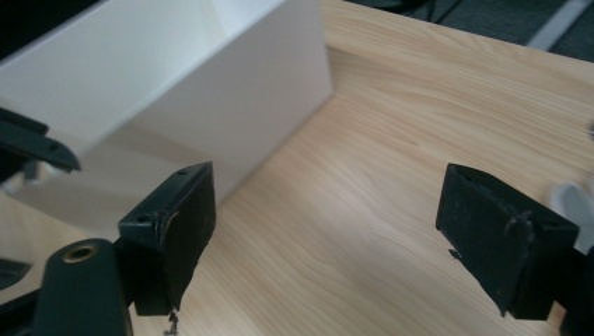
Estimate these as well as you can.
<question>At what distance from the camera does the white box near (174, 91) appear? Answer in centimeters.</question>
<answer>22.3 cm</answer>
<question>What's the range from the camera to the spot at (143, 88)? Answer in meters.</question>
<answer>0.414 m</answer>
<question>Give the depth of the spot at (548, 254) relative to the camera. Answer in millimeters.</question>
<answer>63 mm</answer>
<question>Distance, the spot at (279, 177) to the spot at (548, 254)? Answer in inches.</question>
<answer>10.9 in</answer>
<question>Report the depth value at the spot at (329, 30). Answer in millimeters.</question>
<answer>455 mm</answer>
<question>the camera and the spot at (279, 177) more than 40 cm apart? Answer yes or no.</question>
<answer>no</answer>
